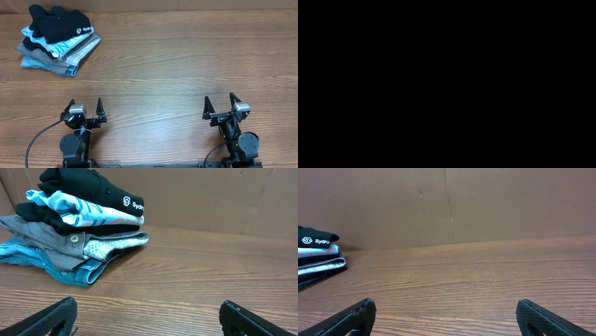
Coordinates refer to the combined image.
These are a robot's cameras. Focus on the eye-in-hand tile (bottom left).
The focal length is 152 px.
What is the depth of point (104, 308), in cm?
27.2
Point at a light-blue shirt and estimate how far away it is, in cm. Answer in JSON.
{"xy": [88, 210], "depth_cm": 27.1}
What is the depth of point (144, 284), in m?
0.33
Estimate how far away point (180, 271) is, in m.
0.38
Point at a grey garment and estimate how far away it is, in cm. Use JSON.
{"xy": [60, 242], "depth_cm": 29.3}
